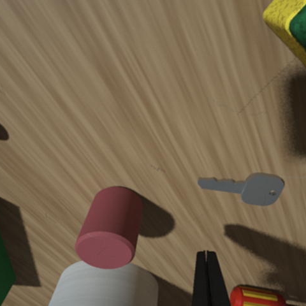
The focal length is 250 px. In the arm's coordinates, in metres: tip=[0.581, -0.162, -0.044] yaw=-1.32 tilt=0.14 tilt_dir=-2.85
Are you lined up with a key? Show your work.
Key: at (249, 188)
Where the gripper would land: (202, 210)
Error right in the picture ≈ 0.025 m
Error up in the picture ≈ 0.020 m
Picture right, in the arm's axes = (cos(yaw), sin(yaw)) = (cos(-1.32), sin(-1.32)) = (0.248, -0.969)
Picture up, in the arm's axes = (-sin(yaw), cos(yaw)) = (0.969, 0.248)
Move = error right × picture right + error up × picture up = 0.025 × (0.248, -0.969) + 0.020 × (0.969, 0.248) = (0.026, -0.019) m
New position = tip + move = (0.581, -0.162) + (0.026, -0.019) = (0.607, -0.181) m
Length of the move = √(0.026² + (-0.019)²) = 0.032 m
Lined up (within 0.02 m)? 0.032 ≥ 0.02, so no
